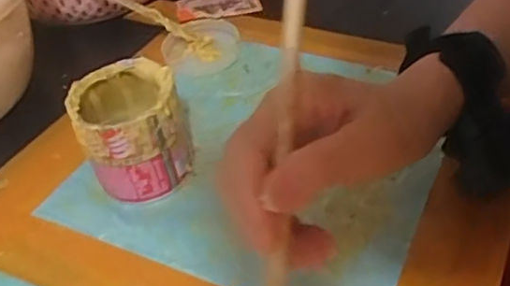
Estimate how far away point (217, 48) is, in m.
0.520
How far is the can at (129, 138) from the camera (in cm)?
39.8
